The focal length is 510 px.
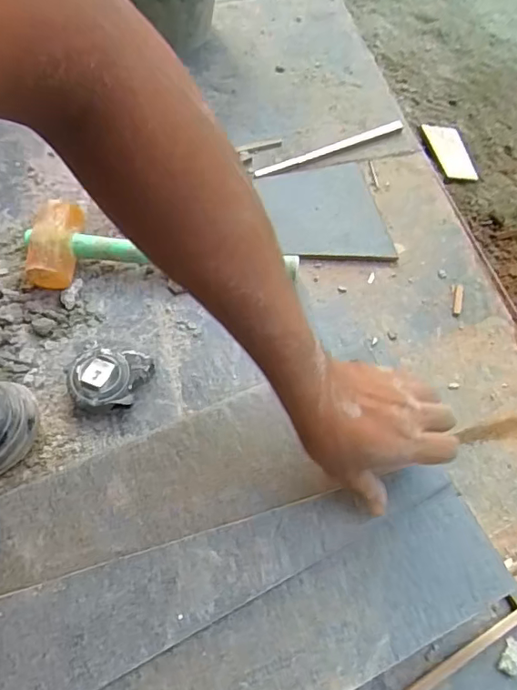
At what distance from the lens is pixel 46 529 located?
0.41 meters

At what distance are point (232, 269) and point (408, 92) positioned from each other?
28.44 inches

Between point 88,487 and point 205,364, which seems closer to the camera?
point 88,487

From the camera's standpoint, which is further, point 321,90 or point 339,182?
point 321,90

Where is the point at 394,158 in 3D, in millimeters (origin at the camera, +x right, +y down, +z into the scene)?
(190, -260, 714)

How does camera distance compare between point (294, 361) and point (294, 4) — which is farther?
point (294, 4)

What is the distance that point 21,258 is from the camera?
62.0 cm

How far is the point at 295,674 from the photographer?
0.37 m

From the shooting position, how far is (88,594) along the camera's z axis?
38.0 cm

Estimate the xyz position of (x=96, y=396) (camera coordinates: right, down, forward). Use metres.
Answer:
(-0.162, 0.052, 0.513)

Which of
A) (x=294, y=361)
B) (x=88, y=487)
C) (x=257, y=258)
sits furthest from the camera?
(x=88, y=487)

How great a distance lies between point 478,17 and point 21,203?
3.036 feet

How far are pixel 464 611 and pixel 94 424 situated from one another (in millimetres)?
379

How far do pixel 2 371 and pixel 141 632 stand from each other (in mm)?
322

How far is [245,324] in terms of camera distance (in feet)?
0.98

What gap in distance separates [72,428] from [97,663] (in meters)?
0.23

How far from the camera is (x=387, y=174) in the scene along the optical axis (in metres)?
0.70

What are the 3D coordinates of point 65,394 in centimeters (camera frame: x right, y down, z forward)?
(-20.7, 5.3, 54.6)

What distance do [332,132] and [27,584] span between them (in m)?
0.66

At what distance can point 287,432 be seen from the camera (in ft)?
1.49

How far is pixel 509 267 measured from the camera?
69.0 cm

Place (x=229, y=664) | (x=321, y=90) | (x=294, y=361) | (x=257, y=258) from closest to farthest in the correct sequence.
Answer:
(x=257, y=258) → (x=294, y=361) → (x=229, y=664) → (x=321, y=90)

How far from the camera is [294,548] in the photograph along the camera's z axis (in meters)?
0.40
